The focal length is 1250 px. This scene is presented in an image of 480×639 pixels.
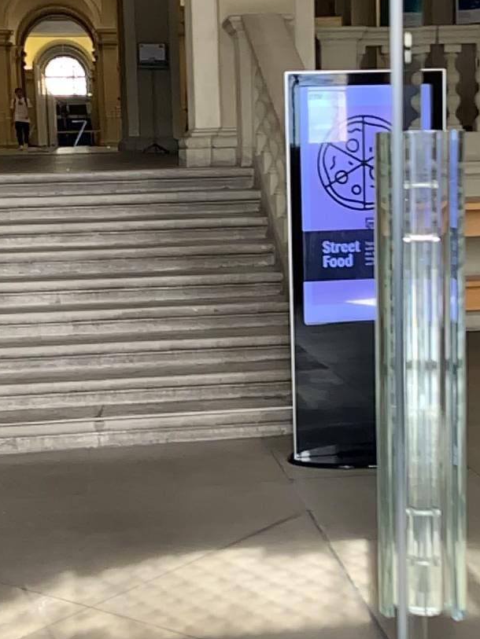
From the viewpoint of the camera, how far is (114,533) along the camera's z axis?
4.87 meters

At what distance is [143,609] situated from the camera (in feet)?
13.5

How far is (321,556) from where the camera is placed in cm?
458

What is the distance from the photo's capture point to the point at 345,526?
4933 mm
